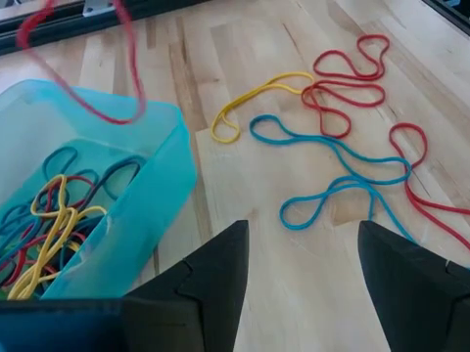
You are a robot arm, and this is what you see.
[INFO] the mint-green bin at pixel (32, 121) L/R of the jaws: left
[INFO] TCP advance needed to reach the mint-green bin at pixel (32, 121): 203mm
